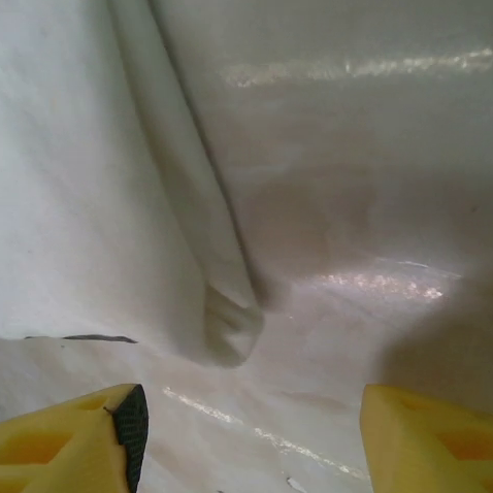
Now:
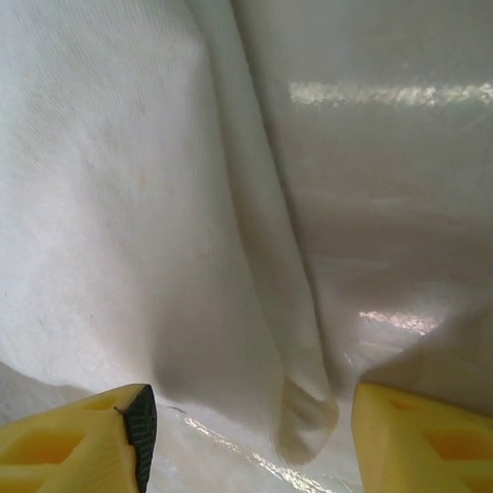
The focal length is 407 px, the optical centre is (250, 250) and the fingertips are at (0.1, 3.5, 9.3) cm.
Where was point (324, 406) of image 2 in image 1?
[249, 313]
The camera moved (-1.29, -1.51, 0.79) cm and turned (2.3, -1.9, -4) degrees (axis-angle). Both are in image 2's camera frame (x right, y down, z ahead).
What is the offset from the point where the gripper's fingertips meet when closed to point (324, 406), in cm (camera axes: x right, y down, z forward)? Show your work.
In image 1: (249, 313)
Lens distortion: small
Corrected for the turn = (249, 313) rotated by (-2.3, 1.9, 4) degrees = (258, 330)
Disparity in y = 330 - 406 = -76 px
Pixels from centre = 330 - 250 = 80 px
Depth = (focal length * move down - pixels from centre * move ahead) / disparity = (407 * (-1.51) - 80 * 0.79) / (-76) = (-614.57 - 63.2) / (-76) = -677.77 / (-76) = 8.9 cm
Right of the camera = (x - centre x) * depth / focal length = (324 - 250) * 8.9 / 407 = 1.6 cm
Down from the camera = (y - centre y) * depth / focal length = (406 - 250) * 8.9 / 407 = 3.4 cm
Offset = (right, down, depth) - fingertips = (1.6, 3.4, 8.9) - (0.1, 3.5, 9.3) = (1.5, -0.1, -0.4) cm
If I closed now, would that point be between the fingertips? yes
